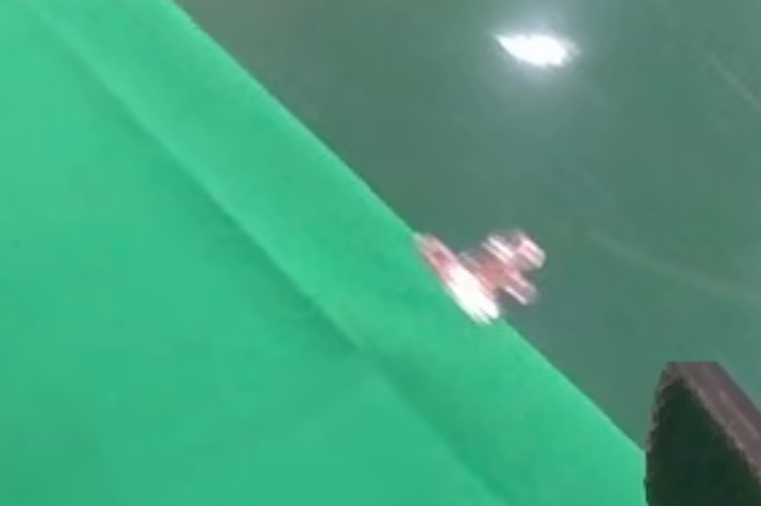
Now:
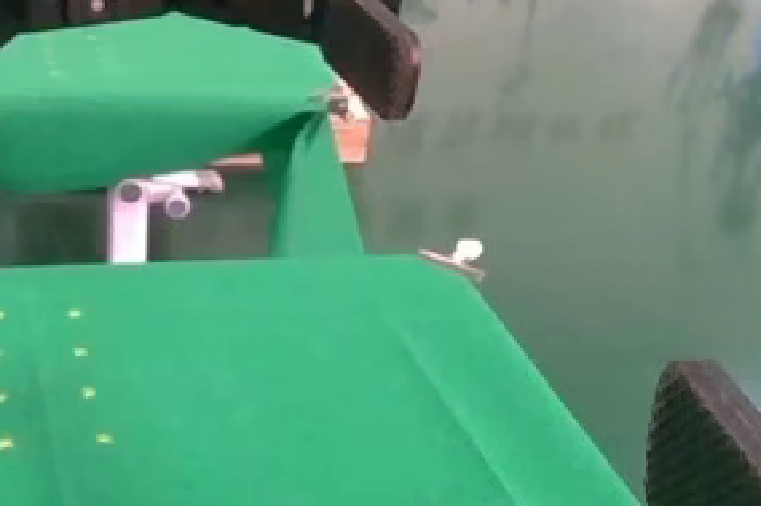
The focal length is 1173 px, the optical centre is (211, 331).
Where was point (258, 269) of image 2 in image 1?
out of view
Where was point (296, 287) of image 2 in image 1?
out of view
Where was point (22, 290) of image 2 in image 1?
out of view
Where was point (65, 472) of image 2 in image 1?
out of view
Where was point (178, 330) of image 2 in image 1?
out of view
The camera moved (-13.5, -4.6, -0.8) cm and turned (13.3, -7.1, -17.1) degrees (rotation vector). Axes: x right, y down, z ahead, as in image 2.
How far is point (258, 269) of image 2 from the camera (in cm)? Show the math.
In image 1: out of view, so can't triangulate
Depth by eye ~ 110.9 cm
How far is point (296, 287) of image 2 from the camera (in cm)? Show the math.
In image 1: out of view, so can't triangulate
Depth by eye ~ 107.9 cm
